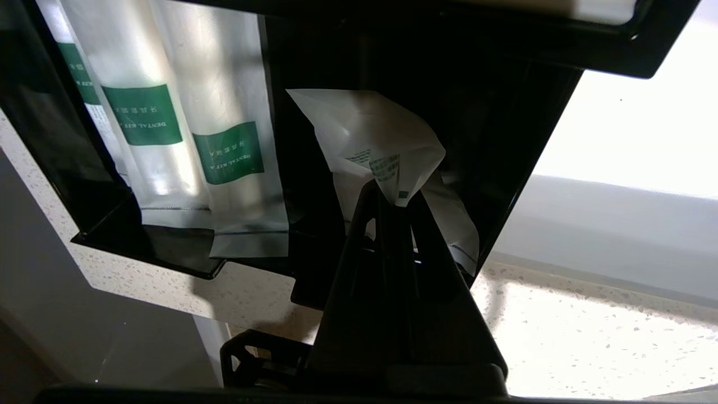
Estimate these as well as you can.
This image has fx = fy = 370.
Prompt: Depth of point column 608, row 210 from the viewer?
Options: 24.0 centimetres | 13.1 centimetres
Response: 24.0 centimetres

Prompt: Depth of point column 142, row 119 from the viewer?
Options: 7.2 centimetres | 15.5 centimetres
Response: 15.5 centimetres

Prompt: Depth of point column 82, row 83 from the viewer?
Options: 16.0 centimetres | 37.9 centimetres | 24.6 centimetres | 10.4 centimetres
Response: 16.0 centimetres

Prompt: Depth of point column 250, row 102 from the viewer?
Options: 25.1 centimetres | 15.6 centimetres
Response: 15.6 centimetres

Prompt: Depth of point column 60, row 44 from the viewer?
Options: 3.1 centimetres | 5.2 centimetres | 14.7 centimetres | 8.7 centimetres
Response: 14.7 centimetres

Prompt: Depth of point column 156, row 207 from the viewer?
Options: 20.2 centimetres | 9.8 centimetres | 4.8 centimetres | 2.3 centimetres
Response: 20.2 centimetres

